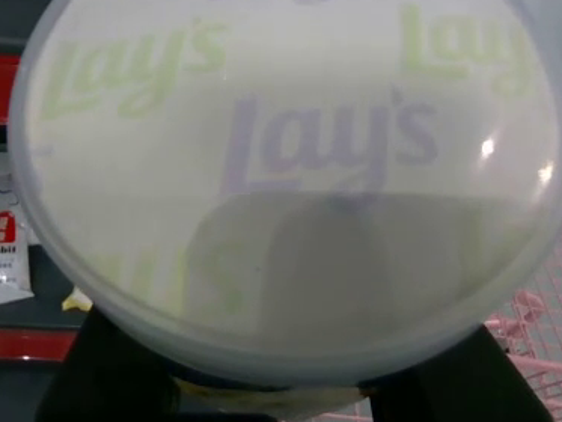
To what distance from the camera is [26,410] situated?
2.896ft

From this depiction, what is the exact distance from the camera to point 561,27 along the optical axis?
101.96 inches

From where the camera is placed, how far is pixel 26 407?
34.87 inches

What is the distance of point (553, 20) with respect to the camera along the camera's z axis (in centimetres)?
260.0
